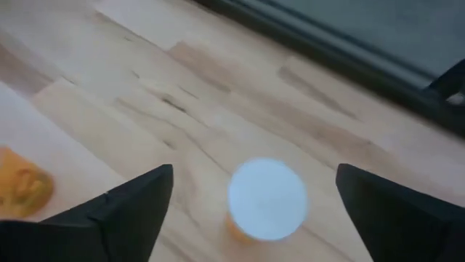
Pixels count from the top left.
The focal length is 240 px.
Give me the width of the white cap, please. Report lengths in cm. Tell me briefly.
The white cap is roughly 4.3 centimetres across.
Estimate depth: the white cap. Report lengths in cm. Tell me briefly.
From the lens, the white cap is about 12.8 centimetres away.
